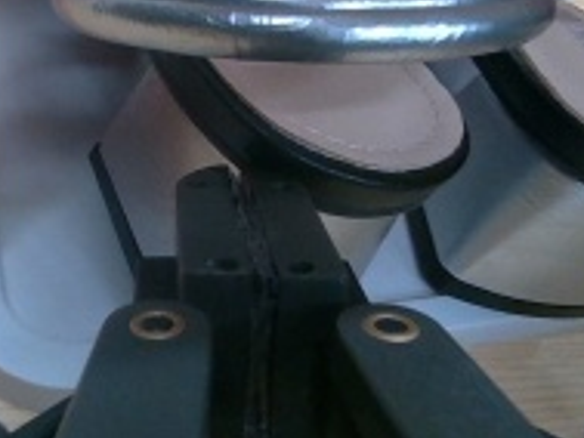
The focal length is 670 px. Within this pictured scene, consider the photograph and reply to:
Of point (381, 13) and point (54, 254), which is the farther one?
point (54, 254)

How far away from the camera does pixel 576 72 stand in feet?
0.487

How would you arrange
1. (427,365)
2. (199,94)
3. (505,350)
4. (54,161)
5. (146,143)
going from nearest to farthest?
(427,365) < (199,94) < (146,143) < (54,161) < (505,350)

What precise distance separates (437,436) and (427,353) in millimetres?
14

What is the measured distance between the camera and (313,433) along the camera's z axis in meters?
0.084

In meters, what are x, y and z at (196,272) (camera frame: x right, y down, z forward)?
(-0.012, 0.006, 0.079)

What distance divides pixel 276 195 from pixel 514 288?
0.093m

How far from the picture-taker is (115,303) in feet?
0.432

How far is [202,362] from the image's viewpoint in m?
0.068

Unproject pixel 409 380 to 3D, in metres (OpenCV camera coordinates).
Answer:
(0.011, 0.016, 0.069)

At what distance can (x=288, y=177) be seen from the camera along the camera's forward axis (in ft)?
0.318

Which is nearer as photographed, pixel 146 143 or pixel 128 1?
pixel 128 1

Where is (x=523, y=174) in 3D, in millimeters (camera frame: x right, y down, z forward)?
(47, -9, 148)

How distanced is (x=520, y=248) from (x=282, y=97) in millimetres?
82

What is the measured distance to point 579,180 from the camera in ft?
0.471

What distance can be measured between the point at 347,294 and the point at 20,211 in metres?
0.084

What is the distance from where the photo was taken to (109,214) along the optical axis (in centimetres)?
14.4

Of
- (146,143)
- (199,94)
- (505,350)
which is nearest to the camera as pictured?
(199,94)

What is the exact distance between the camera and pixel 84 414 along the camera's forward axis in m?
0.059

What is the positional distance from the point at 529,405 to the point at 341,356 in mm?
120

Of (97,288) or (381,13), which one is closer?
(381,13)

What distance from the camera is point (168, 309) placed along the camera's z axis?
7.6 cm

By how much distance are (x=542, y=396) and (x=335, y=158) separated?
118 millimetres
